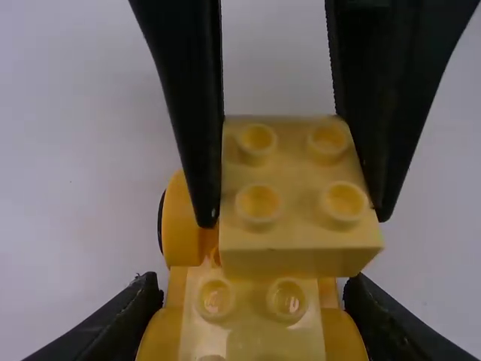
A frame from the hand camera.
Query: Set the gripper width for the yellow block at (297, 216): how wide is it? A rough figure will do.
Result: about 31 mm
